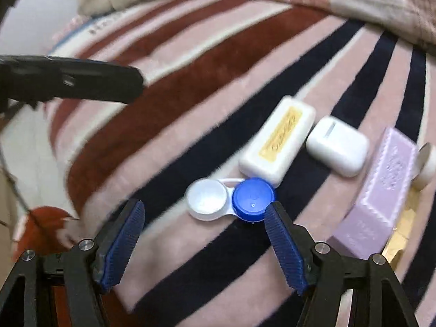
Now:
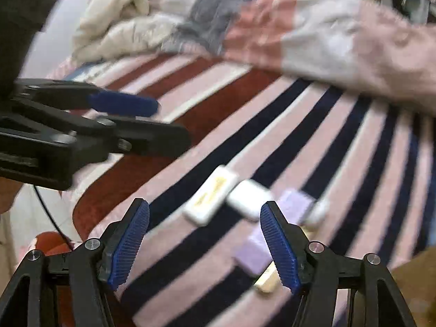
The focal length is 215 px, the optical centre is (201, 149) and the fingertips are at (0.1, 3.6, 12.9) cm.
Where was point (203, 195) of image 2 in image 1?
[271, 135]
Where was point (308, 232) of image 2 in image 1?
[417, 192]
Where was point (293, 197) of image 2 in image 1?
[397, 140]
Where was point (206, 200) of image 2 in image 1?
[277, 143]
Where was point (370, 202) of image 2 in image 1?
out of view
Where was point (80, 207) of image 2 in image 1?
[75, 170]
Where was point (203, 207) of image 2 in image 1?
[273, 153]
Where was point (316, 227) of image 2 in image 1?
[425, 184]
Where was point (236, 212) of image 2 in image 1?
[321, 161]
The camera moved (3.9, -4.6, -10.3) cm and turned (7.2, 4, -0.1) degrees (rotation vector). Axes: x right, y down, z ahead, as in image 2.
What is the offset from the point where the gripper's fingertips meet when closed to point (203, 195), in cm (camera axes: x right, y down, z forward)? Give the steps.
In image 1: (271, 135)
Lens distortion: small
With the camera's turn undone = (271, 135) rotated by (-7.2, -4, 0.1) degrees = (255, 162)
Disparity in x = 255 - 203 = 52 px
Pixels from centre = 255 - 201 = 54 px
Depth = (focal length * move right - pixels from centre * move ahead) / disparity = (215 * 3.9 - 54 * (-10.3)) / 52 = (838.5 - (-556.2)) / 52 = 1394.7 / 52 = 26.8 cm
Right of the camera = (x - centre x) * depth / focal length = (203 - 201) * 26.8 / 215 = 0.2 cm
Down from the camera = (y - centre y) * depth / focal length = (195 - 149) * 26.8 / 215 = 5.7 cm
Offset = (right, down, depth) - fingertips = (0.2, 5.7, 26.8) - (0.1, 3.6, 12.9) = (0.1, 2.1, 13.9) cm
If I closed now, would that point be between the fingertips? no
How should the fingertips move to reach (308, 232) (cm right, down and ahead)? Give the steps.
In image 1: (417, 192)
Lens distortion: too large to triangulate
Depth by eye ≈ 20.9 cm
Right of the camera ≈ 12.2 cm
Down from the camera ≈ 9.4 cm
Offset = (right, down, depth) - fingertips = (12.2, 9.4, 20.9) - (0.1, 3.6, 12.9) = (12.1, 5.8, 8.0) cm
If I closed now, would that point be between the fingertips? no
